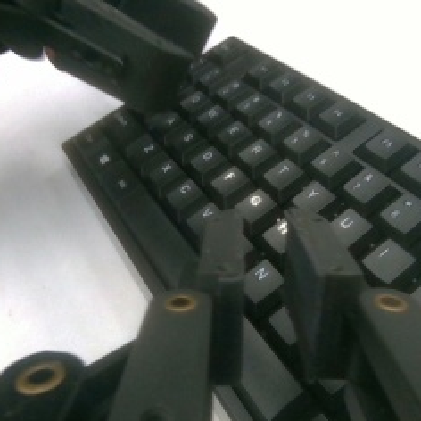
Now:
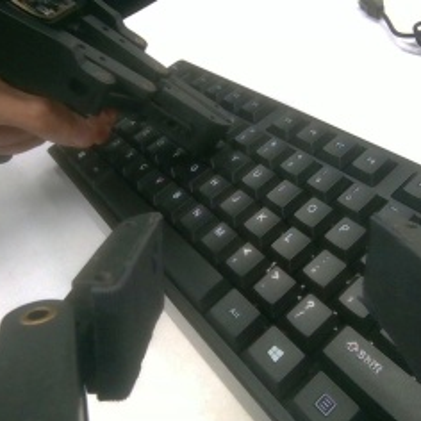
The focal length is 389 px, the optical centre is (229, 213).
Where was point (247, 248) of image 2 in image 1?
hidden
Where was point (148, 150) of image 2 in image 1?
[190, 162]
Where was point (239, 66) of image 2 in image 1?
[304, 49]
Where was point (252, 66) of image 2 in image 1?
[320, 50]
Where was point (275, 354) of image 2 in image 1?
out of view
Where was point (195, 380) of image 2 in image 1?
out of view
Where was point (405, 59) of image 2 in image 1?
out of view
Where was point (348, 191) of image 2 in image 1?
out of view
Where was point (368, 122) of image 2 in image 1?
out of view
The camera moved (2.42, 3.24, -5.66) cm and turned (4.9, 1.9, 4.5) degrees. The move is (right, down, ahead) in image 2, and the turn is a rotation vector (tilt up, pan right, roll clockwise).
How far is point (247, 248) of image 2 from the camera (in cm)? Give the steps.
Match in image 1: hidden, so can't triangulate
Depth by eye: about 17.5 cm
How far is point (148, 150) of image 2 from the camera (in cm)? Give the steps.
Match in image 1: (190, 162)
Lens distortion: small
Without the rotation = (190, 162) rotated by (-4.9, -1.9, -4.5) degrees = (175, 199)
Shift in y = 199 - 150 = 49 px
Pixels from centre = 199 - 213 = -14 px
Depth = (focal length * move down - pixels from centre * move ahead) / shift = (389 * 3.24 - (-14) * (-5.66)) / 49 = (1260.36 - 79.24) / 49 = 1181.12 / 49 = 24.1 cm
